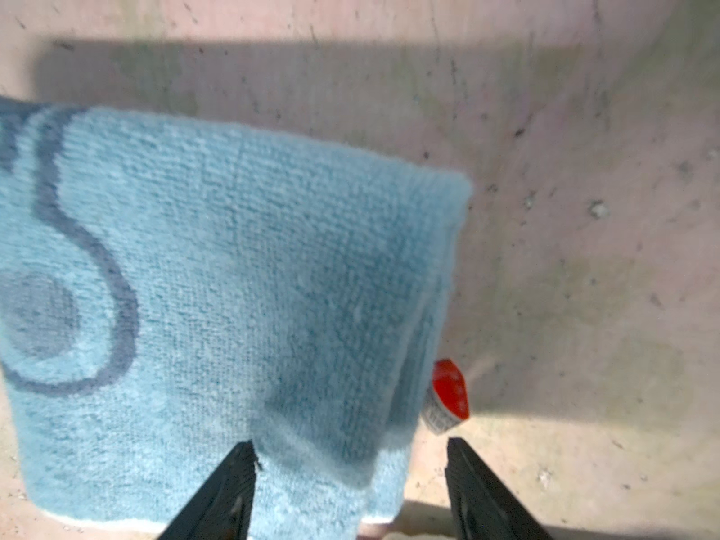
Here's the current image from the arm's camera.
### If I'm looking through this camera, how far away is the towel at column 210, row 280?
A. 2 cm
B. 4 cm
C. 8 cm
C

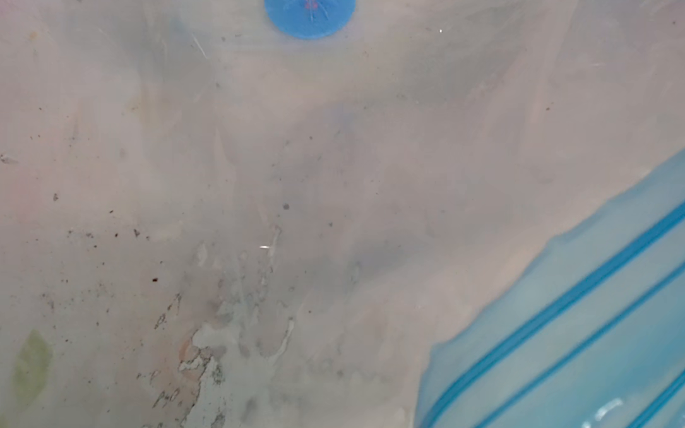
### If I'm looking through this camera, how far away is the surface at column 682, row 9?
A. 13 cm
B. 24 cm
B

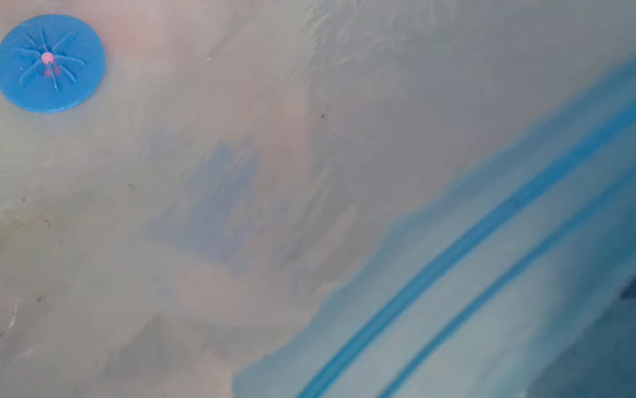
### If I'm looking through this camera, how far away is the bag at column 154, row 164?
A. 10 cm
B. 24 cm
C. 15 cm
B

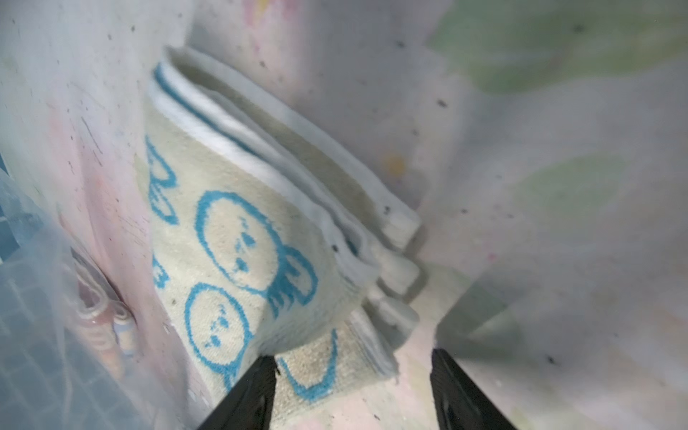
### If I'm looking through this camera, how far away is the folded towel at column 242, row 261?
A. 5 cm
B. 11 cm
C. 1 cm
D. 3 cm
B

